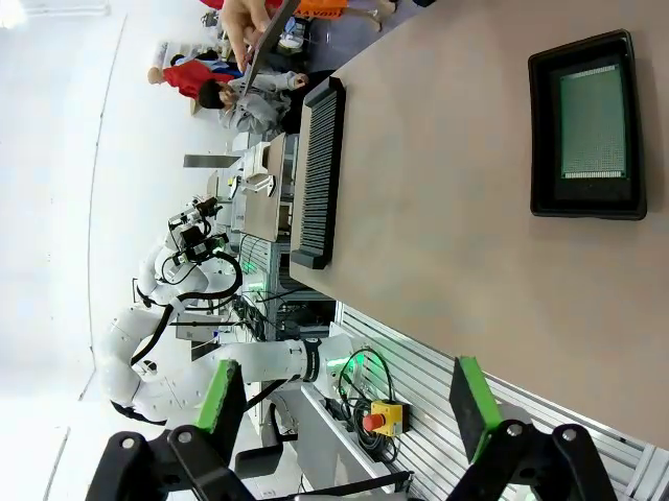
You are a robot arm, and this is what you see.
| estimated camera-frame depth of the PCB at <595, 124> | 30 cm |
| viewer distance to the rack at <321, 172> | 93 cm |
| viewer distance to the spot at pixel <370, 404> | 87 cm |
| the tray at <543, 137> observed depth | 35 cm |
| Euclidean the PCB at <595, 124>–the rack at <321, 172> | 70 cm |
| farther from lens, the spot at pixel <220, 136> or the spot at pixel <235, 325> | the spot at pixel <220, 136> |
